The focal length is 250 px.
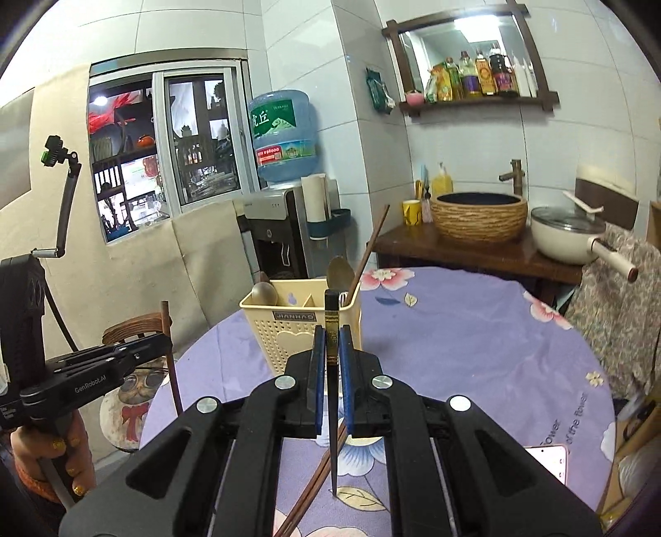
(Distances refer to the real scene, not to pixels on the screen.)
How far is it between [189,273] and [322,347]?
41.06 inches

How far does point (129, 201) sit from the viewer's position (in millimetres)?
840

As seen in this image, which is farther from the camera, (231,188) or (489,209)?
(231,188)

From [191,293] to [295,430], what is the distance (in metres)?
1.085

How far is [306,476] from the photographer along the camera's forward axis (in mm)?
210

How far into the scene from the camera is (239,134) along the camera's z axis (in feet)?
3.417

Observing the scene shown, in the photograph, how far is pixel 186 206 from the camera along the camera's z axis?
0.940 meters

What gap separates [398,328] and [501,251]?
1.625 feet

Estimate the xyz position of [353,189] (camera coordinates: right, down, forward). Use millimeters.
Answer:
(93, -312, 1002)

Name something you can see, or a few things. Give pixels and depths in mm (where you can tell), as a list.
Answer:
- woven basin (479, 215): 662 mm
- pan (570, 236)
- gold band (331, 326)

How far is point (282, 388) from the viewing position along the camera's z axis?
0.075 meters

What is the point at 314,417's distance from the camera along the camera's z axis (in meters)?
0.069

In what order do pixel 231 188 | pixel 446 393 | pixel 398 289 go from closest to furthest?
pixel 446 393 → pixel 398 289 → pixel 231 188

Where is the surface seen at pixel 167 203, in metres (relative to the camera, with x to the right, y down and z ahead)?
(-0.670, -0.259, 0.875)

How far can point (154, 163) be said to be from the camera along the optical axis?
2.919 feet

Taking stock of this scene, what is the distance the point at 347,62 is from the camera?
2.491ft

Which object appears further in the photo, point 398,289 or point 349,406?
point 398,289

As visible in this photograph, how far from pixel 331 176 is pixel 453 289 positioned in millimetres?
734
